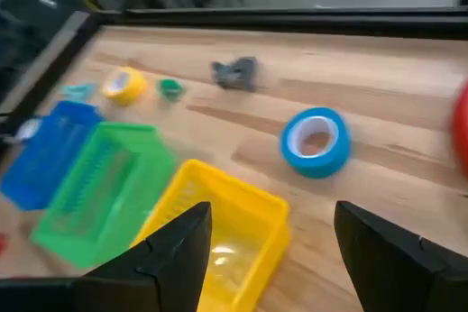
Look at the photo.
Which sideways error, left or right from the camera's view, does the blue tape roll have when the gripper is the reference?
Right.
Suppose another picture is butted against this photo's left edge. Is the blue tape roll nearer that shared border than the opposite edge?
No.
